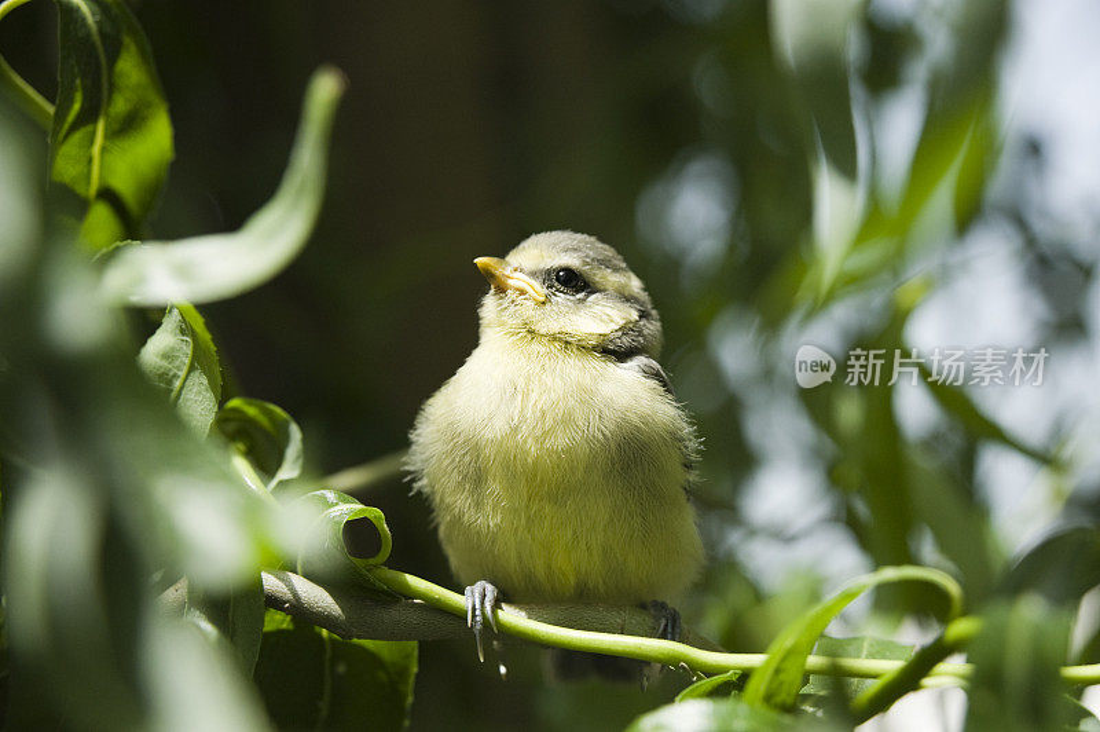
depth of the green leaf seen at <252, 238>
In mm, please. A rough figure will do. Reply in plain English.
It's roughly 261 millimeters from the lens.
